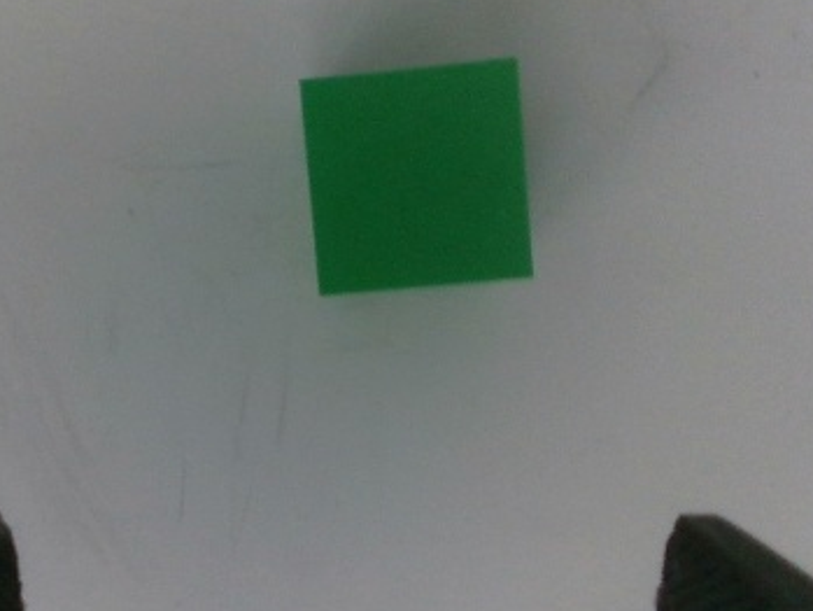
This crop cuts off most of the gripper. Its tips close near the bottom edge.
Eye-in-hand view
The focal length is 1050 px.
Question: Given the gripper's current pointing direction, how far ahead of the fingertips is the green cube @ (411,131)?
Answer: About 5.2 in, forward only.

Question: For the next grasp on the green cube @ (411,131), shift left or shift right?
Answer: Hmm, right.

